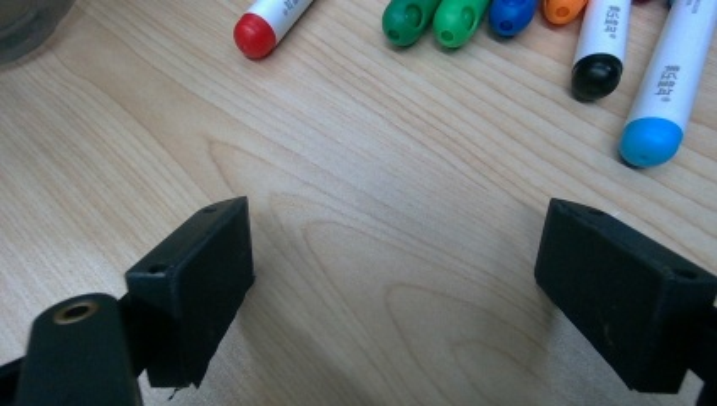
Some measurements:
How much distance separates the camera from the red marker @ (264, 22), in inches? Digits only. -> 5.2
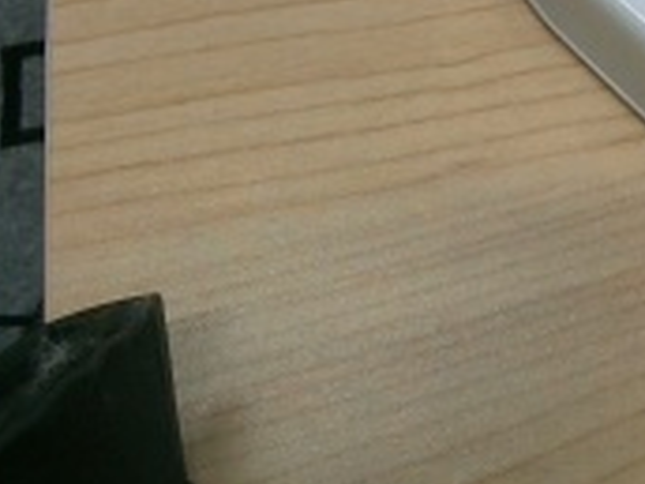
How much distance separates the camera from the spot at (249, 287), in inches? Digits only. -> 4.5
